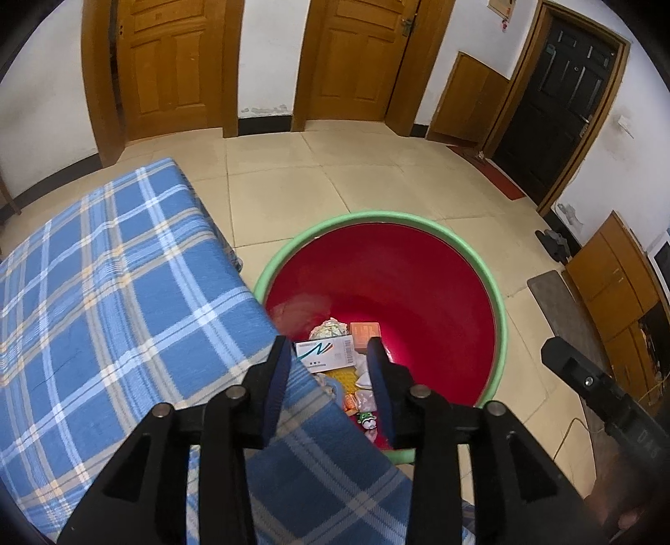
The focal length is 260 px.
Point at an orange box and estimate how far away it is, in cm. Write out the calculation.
Position in the image: (361, 332)
Edges: (365, 322), (365, 352)
Size in the image = 352 - 322 = 30 px
True size: about 5.0 cm
Depth = focal length * true size / size in the image = 260 * 5.0 / 30 = 43.3 cm
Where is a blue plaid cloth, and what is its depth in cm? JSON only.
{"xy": [126, 307], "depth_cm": 14.4}
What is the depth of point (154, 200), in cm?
21.0
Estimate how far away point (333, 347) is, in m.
0.380
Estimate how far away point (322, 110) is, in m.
1.674
